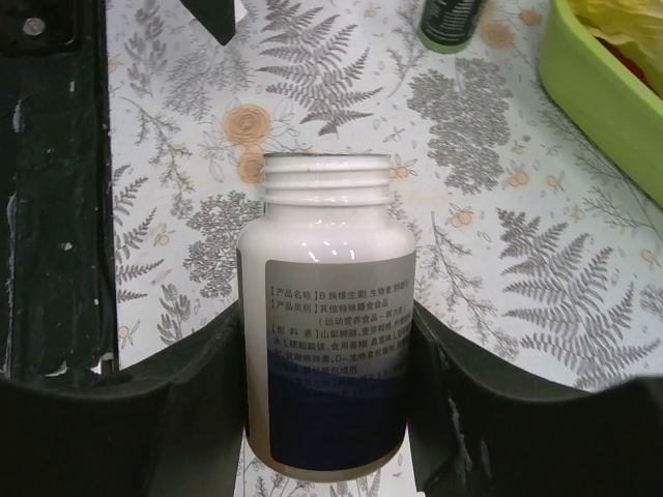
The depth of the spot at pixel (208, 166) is 32.7 cm.
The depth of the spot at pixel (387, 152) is 33.0 cm.
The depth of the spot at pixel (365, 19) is 36.9 cm.
